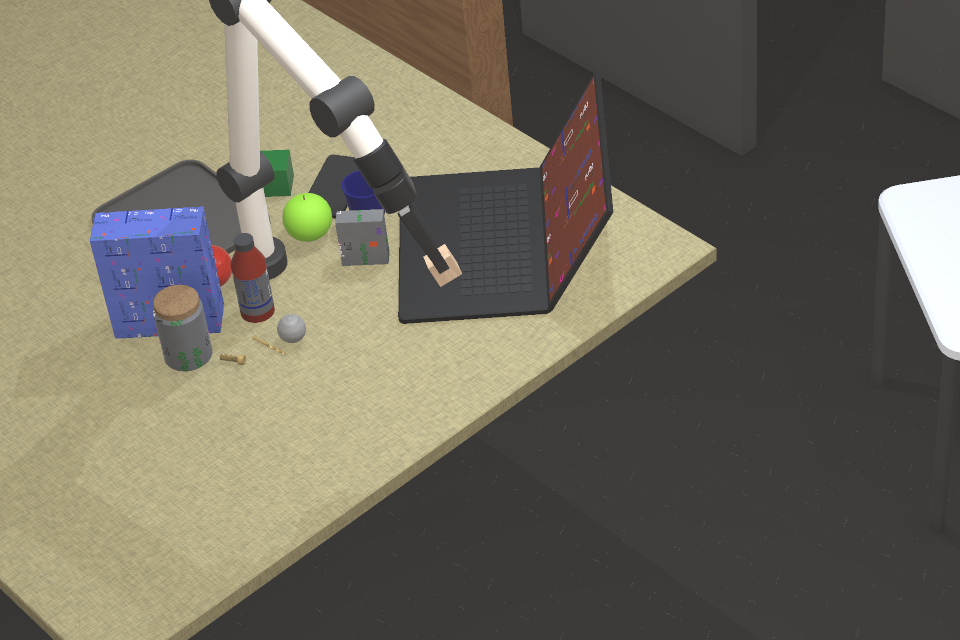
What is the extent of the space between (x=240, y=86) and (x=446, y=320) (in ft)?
1.604

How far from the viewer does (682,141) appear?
4.831 meters

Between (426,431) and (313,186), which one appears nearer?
(426,431)

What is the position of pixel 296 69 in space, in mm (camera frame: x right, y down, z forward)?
(-252, -344, 3072)

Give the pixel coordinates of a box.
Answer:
(362, 237)

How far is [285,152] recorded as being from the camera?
371.1 cm

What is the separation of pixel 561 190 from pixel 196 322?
623 millimetres

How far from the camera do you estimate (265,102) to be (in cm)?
390.9

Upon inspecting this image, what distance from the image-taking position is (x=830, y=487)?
13.319 feet

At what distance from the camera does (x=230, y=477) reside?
10.655 feet

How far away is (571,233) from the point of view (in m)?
3.440

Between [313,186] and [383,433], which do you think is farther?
[313,186]

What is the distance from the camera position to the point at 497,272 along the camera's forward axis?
351.1 centimetres

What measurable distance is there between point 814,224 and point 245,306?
155.2cm

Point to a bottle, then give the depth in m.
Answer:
[251,280], 3.430 m

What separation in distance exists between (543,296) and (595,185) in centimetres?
19.6

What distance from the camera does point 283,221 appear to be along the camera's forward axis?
11.807ft

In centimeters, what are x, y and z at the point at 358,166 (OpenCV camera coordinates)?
(-16.7, -21.1, 306.9)

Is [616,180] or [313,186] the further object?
[616,180]
